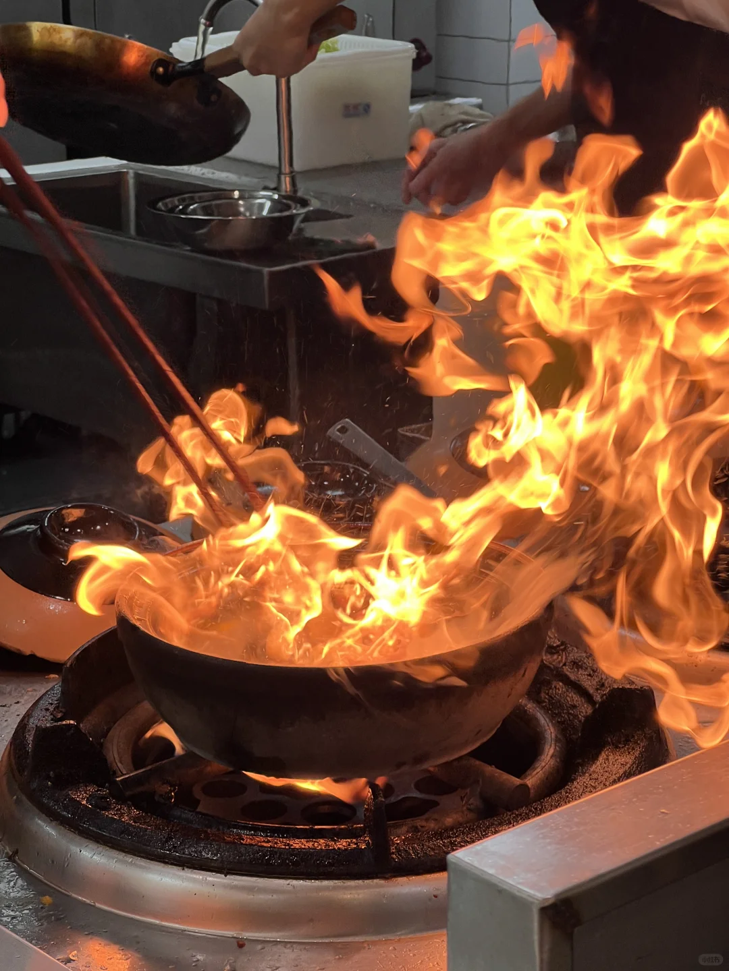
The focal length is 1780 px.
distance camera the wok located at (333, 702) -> 121.2 cm
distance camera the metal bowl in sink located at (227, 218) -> 225.2 cm
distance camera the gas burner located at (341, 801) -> 137.3 cm
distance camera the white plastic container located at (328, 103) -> 274.7 cm
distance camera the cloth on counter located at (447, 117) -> 287.8 cm
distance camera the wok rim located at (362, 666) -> 120.8 cm
